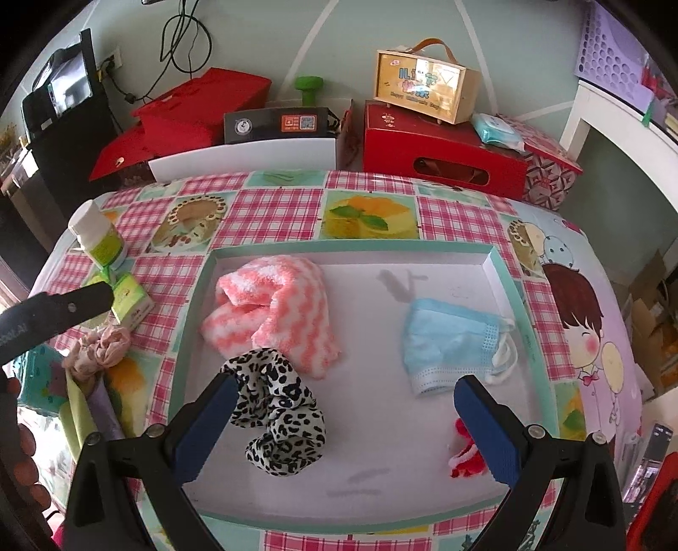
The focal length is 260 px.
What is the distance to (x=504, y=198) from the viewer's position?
345mm

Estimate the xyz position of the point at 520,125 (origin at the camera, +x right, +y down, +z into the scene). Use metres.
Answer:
(0.443, -0.435, 0.428)

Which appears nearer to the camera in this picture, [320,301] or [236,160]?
[320,301]

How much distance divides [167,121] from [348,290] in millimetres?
475

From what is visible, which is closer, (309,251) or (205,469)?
(205,469)

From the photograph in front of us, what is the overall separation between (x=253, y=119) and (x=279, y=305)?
366mm

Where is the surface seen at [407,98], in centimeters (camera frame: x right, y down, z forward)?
(13.4, -41.7, 41.2)

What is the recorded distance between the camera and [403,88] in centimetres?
40.0

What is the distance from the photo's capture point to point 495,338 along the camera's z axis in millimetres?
177

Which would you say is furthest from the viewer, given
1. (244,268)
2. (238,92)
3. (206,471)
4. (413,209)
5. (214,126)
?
(238,92)

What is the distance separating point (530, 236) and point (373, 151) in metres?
0.29

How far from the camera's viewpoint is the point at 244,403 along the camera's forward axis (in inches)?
5.67

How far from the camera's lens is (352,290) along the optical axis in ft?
0.78

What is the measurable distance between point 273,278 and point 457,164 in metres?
0.41

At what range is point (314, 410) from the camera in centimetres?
14.5

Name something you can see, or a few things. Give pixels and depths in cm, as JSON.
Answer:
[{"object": "shallow box", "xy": [504, 271], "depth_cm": 22.1}, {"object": "wooden case", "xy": [424, 85], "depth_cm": 36.7}, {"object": "white board", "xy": [246, 157], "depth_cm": 38.0}, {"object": "leopard-print scrunchie", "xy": [280, 420], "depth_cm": 13.5}, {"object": "blue face mask", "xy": [449, 339], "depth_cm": 18.4}, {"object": "pink-and-white fuzzy cloth", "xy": [276, 310], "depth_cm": 15.8}]

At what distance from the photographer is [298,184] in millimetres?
331

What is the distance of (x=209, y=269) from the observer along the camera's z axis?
0.22 metres
